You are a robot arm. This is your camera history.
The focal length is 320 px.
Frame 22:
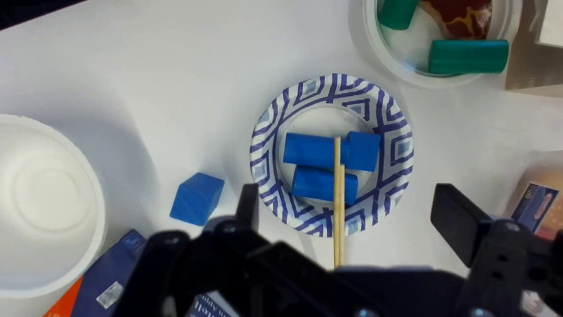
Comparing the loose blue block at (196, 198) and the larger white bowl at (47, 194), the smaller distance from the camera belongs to the loose blue block.
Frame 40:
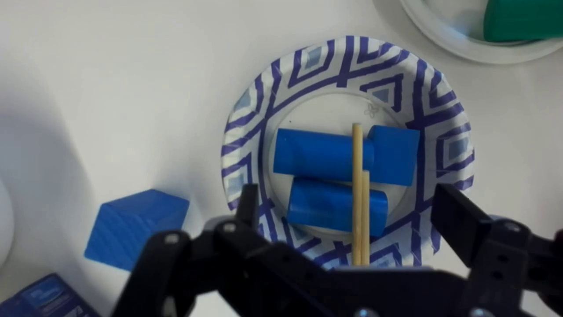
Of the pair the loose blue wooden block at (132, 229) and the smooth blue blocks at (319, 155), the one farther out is the smooth blue blocks.
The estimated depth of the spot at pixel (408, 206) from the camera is twenty-one centimetres.
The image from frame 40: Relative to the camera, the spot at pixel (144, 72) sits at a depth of twenty-two centimetres.
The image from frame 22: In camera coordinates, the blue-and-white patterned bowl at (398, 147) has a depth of thirty centimetres.
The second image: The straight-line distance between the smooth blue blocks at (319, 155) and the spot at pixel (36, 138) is nineteen centimetres.
